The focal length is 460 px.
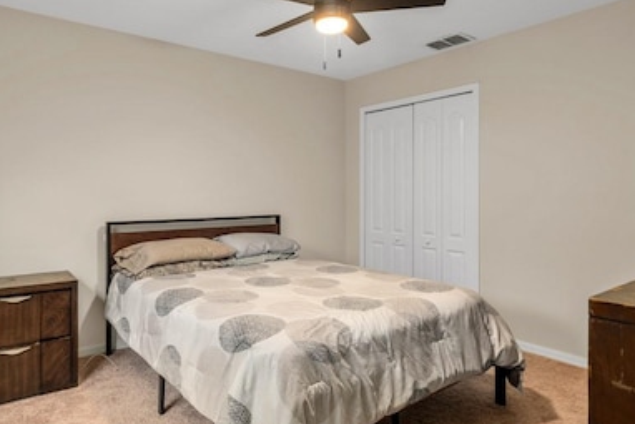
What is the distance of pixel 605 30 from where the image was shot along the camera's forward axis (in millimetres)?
3279

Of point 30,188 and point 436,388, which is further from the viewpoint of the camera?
point 30,188

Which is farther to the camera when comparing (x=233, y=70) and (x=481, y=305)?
(x=233, y=70)

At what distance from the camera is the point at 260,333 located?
1.97 meters

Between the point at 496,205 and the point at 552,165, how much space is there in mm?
530

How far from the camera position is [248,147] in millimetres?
4322

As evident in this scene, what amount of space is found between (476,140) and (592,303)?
333 cm

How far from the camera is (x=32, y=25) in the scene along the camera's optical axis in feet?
10.0

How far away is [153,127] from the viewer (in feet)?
12.1

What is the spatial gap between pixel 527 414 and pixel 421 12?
262 centimetres

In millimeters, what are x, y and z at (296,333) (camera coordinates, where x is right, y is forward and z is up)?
(-96, 1949, -506)

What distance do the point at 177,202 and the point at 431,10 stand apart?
2475 millimetres

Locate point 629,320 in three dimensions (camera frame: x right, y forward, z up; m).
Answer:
(0.54, 0.86, -0.19)

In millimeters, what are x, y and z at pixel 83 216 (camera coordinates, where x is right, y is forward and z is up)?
(-1784, 3334, -35)

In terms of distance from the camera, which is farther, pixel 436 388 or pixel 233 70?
pixel 233 70

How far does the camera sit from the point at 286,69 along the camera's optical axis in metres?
4.62

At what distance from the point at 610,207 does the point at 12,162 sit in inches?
164

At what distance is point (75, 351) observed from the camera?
284cm

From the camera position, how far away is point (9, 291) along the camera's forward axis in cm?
261

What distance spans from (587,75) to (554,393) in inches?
85.4

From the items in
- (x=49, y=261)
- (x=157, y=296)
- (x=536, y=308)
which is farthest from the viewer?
(x=536, y=308)

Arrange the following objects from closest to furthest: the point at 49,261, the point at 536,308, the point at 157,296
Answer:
the point at 157,296, the point at 49,261, the point at 536,308

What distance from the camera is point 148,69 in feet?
11.9
